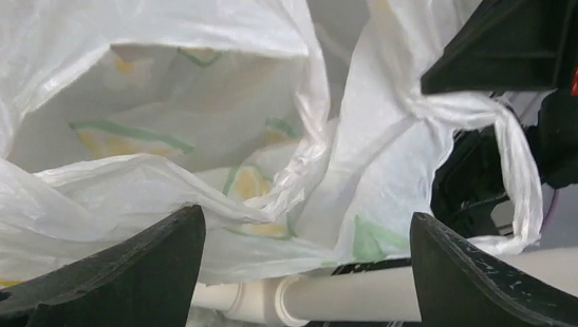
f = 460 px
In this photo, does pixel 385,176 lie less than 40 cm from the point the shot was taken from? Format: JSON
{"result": true}
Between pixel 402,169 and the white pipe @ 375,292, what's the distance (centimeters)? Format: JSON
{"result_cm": 9.1}
